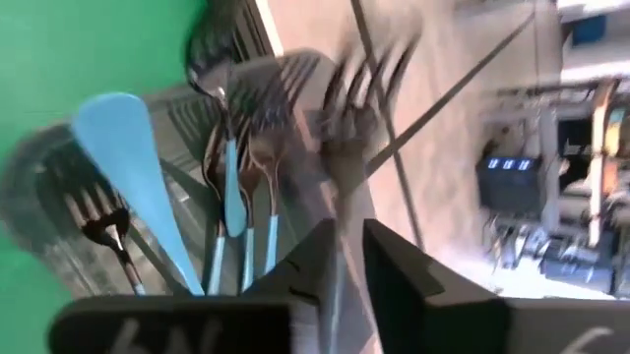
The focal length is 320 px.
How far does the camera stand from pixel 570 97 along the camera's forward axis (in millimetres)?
2779

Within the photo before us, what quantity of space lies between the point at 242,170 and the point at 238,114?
0.116ft

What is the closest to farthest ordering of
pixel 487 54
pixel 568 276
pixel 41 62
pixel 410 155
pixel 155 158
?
1. pixel 155 158
2. pixel 41 62
3. pixel 410 155
4. pixel 487 54
5. pixel 568 276

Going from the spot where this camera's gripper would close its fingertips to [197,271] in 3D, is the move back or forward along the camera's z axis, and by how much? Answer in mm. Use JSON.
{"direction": "forward", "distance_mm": 80}

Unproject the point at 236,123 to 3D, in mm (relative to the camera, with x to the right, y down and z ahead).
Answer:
(-52, -34, 198)

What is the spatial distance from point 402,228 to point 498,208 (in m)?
1.43

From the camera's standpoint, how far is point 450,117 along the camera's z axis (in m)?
2.46

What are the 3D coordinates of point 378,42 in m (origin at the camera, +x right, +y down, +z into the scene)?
(0.311, -0.731, 1.731)

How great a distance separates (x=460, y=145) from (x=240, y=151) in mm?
2699

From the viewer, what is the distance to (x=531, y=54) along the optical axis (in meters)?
3.94

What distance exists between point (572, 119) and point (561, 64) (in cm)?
242.0

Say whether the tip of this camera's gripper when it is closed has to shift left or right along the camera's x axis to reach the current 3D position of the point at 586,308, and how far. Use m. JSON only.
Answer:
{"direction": "right", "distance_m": 0.019}

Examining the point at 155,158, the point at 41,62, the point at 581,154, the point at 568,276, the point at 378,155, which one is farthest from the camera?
the point at 568,276

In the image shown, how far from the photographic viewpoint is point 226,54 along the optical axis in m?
0.19

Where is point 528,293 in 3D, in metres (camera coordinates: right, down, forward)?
(2.341, 1.306, 3.599)

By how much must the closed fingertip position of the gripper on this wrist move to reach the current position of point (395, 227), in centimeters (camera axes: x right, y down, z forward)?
(44.7, 28.7, 187.2)

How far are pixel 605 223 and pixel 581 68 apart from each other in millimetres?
2357

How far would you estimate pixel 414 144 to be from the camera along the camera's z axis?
2091mm

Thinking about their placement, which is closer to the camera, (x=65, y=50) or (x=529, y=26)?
(x=65, y=50)

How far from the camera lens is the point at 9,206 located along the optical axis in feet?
0.44

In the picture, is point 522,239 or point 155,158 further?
point 522,239

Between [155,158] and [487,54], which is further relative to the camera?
[487,54]

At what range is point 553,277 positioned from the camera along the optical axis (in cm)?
353.2

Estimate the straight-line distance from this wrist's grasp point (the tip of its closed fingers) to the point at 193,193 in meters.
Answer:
0.12

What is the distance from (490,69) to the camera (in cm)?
303.5

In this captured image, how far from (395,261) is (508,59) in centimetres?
405.5

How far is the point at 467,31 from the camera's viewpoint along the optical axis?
258.0cm
